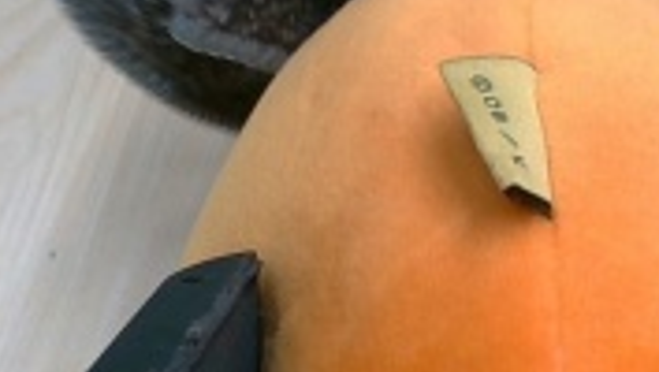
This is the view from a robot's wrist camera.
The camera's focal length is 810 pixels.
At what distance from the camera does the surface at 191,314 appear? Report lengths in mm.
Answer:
82 mm
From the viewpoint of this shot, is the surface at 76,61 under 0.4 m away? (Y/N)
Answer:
Y
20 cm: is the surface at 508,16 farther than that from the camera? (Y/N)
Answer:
N
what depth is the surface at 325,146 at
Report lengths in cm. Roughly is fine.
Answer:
10 cm
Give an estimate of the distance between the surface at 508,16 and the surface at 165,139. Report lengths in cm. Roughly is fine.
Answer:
17 cm
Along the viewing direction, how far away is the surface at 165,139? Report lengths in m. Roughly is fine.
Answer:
0.25 m
